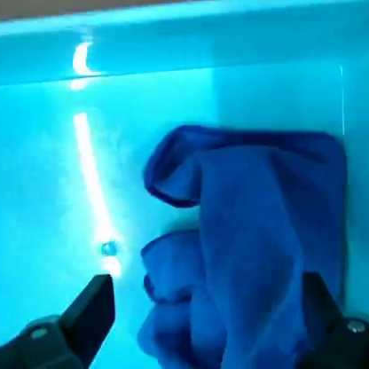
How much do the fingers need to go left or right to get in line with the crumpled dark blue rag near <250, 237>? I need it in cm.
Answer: right 1.9 cm
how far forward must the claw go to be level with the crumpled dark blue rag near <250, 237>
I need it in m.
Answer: 0.015 m
